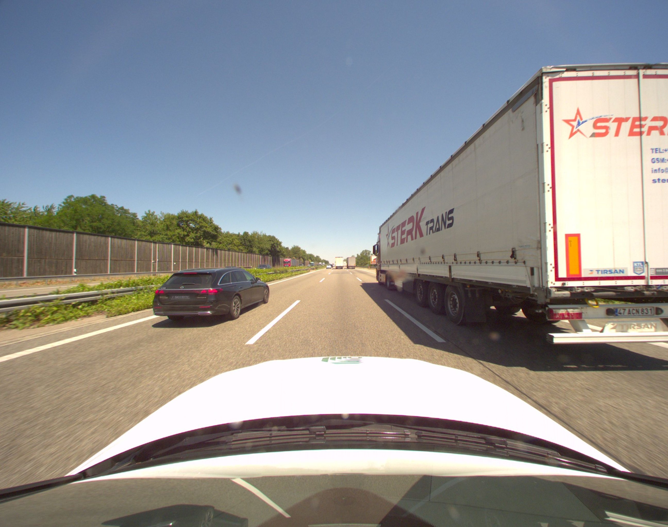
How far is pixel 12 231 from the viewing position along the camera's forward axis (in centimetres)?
2176

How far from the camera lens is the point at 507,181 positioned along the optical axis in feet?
13.0

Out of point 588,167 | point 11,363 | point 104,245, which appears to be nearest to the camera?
point 588,167

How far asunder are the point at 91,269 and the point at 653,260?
40.9m

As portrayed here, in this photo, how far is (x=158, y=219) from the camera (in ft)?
145

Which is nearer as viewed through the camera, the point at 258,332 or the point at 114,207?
the point at 258,332

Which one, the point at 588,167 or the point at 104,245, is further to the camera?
the point at 104,245

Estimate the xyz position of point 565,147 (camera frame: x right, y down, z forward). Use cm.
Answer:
(266, -133, 293)

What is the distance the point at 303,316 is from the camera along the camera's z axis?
7.40m

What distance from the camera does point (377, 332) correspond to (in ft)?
18.4

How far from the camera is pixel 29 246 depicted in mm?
22998

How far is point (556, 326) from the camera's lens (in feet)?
18.8

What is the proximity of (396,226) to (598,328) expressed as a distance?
7818 mm

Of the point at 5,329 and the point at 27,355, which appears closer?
the point at 27,355

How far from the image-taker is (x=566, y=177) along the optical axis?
2933 millimetres

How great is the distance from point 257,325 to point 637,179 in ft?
21.8

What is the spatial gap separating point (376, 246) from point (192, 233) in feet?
169

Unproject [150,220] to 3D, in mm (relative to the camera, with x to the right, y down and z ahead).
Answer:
(-31388, -6913, 41696)

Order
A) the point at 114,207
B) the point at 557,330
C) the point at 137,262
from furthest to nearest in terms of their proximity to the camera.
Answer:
the point at 114,207 > the point at 137,262 > the point at 557,330

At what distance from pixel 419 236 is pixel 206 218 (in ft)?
184

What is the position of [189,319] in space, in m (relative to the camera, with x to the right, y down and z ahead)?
(-3.00, 1.14, 5.03)

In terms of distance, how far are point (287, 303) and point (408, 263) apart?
504 centimetres

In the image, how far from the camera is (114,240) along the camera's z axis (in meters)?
31.5
